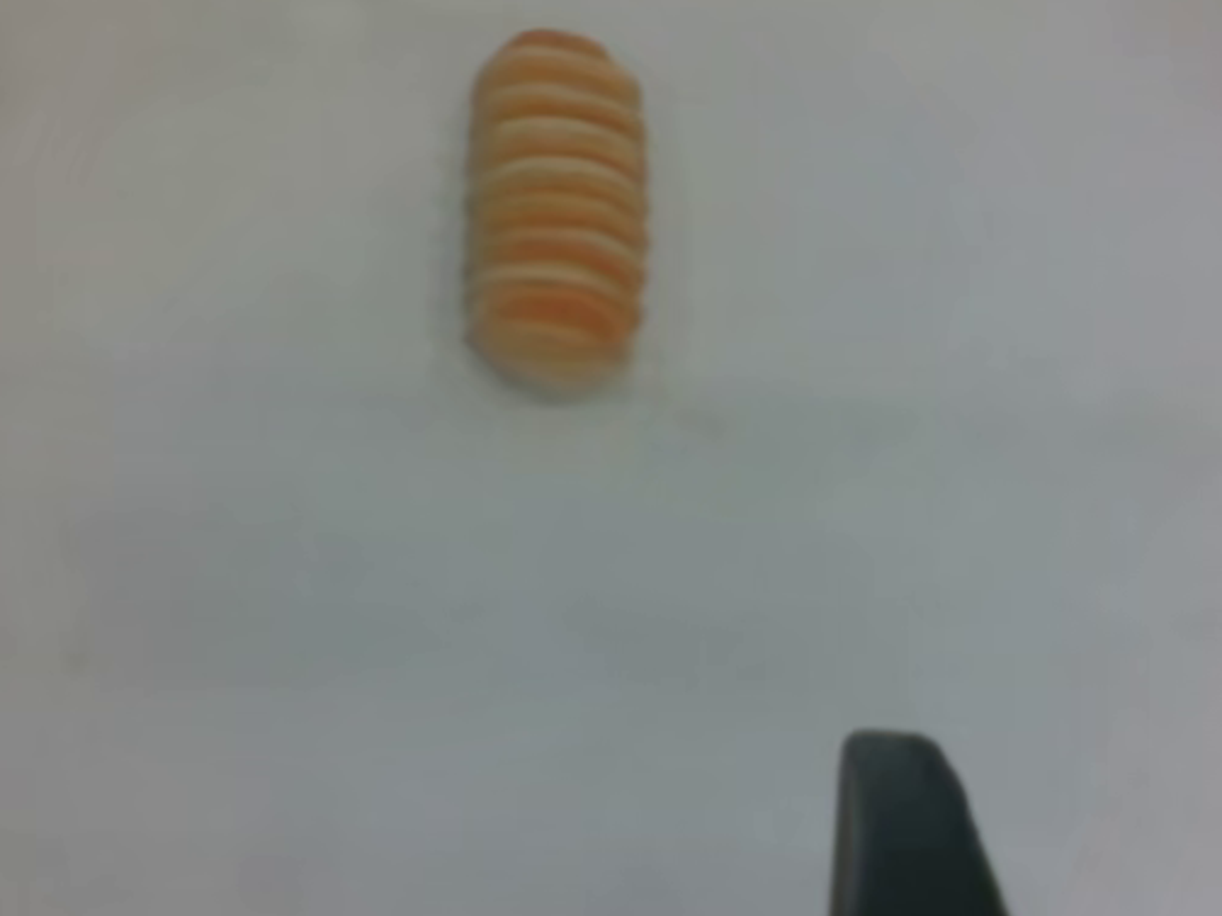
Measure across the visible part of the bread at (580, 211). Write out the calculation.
True size ≈ 6.2 cm
Opposite edges: (467, 211), (647, 211)
Size in pixels = 647 − 467 = 180 px
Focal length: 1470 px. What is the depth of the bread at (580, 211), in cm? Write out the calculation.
Distance = focal length × true size / size in pixels = 1470 × 6.2 / 180 = 50.6 cm
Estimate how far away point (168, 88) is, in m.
0.570
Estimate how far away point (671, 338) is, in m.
0.519
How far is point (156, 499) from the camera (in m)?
0.481
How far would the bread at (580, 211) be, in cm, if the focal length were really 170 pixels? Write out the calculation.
Distance = focal length × true size / size in pixels = 170 × 6.2 / 180 = 5.9 cm
